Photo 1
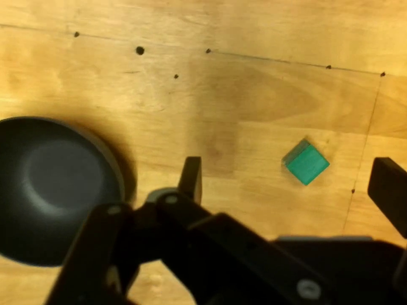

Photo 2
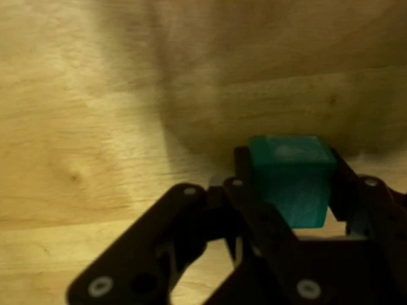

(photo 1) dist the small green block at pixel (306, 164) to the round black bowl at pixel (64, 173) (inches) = 11.3
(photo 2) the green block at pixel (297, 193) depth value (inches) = 5.6
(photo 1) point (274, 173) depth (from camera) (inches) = 14.8
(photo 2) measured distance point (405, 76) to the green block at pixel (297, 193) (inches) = 3.1
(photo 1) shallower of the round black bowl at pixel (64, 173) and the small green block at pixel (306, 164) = small green block
